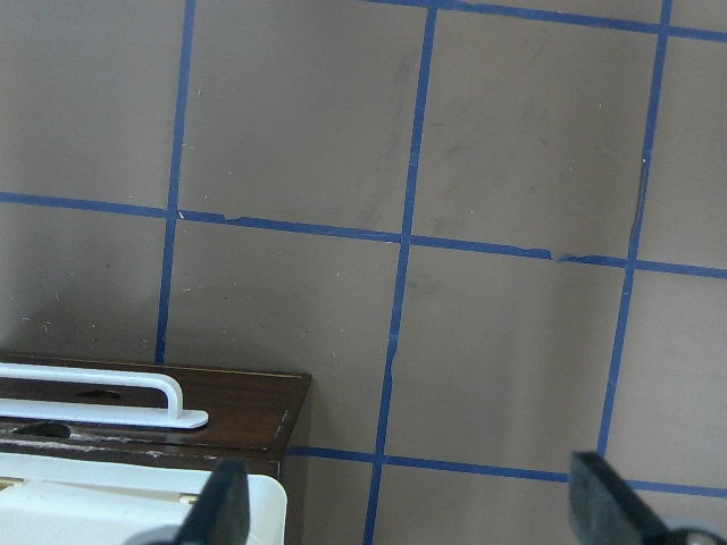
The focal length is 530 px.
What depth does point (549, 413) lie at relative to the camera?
0.57 m

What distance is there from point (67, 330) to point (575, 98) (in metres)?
0.58

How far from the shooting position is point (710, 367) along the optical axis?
0.56 meters

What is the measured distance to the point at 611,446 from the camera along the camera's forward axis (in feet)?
1.87

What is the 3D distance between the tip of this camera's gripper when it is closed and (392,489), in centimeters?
45.1

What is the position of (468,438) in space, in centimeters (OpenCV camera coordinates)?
(11.2, 17.8, 57.0)

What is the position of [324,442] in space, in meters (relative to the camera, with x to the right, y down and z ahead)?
(-0.044, 0.181, 0.570)

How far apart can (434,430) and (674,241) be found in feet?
1.06

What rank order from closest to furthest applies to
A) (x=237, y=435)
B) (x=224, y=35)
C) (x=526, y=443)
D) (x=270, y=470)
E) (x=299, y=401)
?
(x=270, y=470)
(x=237, y=435)
(x=299, y=401)
(x=224, y=35)
(x=526, y=443)

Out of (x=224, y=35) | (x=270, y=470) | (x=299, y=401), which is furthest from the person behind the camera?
(x=224, y=35)

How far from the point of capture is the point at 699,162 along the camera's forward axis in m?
0.54

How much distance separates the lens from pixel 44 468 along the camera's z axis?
337 mm

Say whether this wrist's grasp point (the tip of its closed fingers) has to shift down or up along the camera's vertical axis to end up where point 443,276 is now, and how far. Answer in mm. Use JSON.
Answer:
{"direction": "up", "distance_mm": 56}

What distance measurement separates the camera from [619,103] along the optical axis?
0.54 m

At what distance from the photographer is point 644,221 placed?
54.9 centimetres

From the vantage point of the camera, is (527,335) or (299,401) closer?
(299,401)

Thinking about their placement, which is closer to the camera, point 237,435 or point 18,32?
point 237,435

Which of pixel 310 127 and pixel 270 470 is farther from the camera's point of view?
pixel 310 127

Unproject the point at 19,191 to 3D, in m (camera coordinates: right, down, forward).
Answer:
(-0.360, -0.087, 0.547)

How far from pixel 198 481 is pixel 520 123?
0.44m

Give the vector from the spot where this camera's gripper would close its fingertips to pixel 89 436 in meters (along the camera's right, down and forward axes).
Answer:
(-0.207, 0.057, 0.211)

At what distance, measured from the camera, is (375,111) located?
1.768 ft

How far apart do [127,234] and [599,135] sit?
0.50 meters

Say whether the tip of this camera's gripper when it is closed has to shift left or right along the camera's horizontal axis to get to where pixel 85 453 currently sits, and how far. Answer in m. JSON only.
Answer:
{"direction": "left", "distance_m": 0.199}

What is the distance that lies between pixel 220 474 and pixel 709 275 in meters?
0.58

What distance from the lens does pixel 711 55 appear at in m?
0.53

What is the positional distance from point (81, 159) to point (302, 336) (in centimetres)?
29.3
